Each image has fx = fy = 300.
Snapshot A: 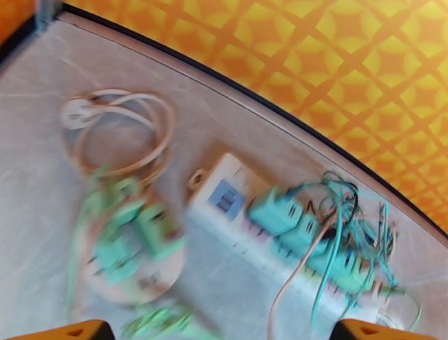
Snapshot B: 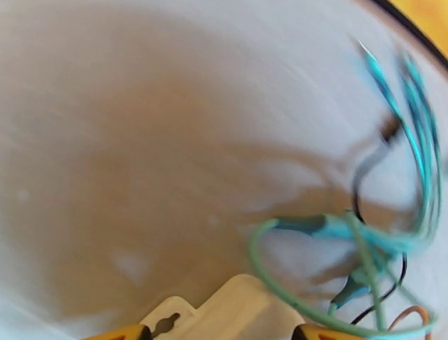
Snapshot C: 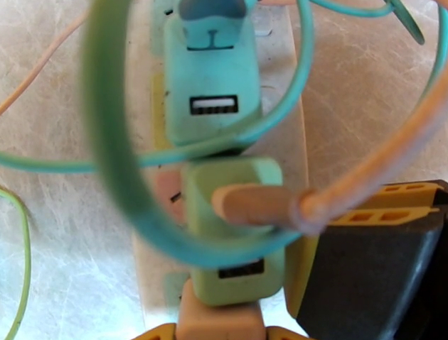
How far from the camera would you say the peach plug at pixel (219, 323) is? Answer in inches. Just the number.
2.8
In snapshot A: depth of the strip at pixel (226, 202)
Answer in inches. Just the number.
12.1
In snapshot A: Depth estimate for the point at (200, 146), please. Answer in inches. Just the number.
14.1
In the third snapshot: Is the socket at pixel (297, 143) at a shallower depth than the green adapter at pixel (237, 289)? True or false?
false
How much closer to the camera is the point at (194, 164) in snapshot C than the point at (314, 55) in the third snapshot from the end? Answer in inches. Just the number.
10.8
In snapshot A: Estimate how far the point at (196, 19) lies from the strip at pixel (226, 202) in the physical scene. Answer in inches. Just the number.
9.4
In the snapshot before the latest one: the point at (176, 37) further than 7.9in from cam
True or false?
false
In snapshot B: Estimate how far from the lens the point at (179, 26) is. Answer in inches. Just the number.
4.5
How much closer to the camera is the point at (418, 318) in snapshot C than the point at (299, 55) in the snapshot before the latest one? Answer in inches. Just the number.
2.8
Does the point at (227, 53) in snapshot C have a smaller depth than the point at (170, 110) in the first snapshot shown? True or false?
true
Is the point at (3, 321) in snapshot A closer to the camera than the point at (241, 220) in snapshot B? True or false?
false
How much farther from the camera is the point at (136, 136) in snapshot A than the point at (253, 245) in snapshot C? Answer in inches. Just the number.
10.4
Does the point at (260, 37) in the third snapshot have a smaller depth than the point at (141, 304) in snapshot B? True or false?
false
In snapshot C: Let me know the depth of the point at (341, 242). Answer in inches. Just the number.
3.1
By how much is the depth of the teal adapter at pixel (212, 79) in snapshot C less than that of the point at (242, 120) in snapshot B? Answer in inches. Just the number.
1.9
